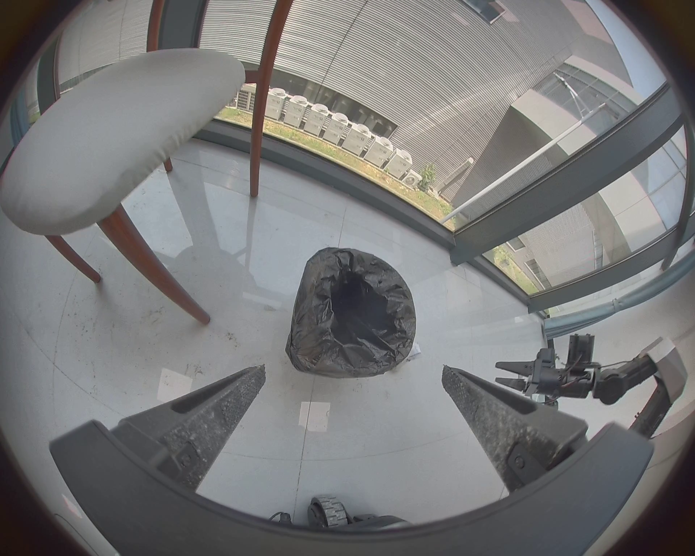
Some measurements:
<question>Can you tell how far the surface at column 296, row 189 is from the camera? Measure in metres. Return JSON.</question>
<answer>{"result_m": 0.654}</answer>
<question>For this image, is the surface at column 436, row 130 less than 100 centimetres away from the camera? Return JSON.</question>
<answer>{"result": true}</answer>
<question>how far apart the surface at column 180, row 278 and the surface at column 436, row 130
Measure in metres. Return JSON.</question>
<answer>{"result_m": 0.945}</answer>
